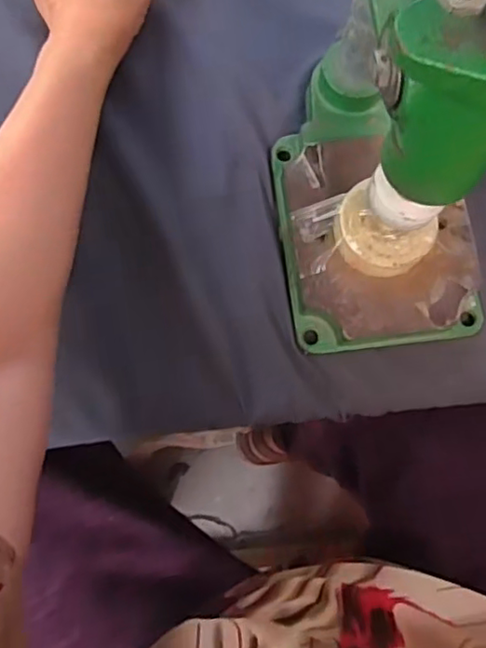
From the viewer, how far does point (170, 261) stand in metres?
0.375

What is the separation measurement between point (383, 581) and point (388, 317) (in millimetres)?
157

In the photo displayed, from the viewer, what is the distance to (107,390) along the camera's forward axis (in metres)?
0.372

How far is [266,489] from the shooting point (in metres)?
0.833

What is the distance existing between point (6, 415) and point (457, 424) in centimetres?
31.0

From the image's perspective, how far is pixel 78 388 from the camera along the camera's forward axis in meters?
0.369

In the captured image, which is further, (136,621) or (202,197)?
(136,621)

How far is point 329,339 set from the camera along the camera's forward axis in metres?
0.375

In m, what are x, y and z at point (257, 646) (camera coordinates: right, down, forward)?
(0.006, 0.139, 0.286)

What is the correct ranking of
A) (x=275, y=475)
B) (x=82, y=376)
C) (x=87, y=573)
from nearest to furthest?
(x=82, y=376)
(x=87, y=573)
(x=275, y=475)

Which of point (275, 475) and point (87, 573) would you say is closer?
point (87, 573)

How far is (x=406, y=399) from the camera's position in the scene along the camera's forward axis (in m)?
0.386

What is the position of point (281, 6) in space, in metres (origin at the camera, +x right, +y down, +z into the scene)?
(0.029, -0.240, 0.414)

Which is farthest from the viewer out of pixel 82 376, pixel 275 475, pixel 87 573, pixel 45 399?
pixel 275 475

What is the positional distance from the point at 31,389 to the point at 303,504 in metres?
0.597

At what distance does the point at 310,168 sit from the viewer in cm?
36.5

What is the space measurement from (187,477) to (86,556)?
395 mm

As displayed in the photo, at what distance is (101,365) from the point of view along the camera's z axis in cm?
37.3

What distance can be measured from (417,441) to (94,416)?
0.745 ft

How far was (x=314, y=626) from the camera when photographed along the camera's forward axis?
35.0 cm

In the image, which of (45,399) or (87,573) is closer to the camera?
(45,399)

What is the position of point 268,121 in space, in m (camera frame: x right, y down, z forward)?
(0.018, -0.143, 0.398)

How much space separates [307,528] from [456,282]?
21.46 inches
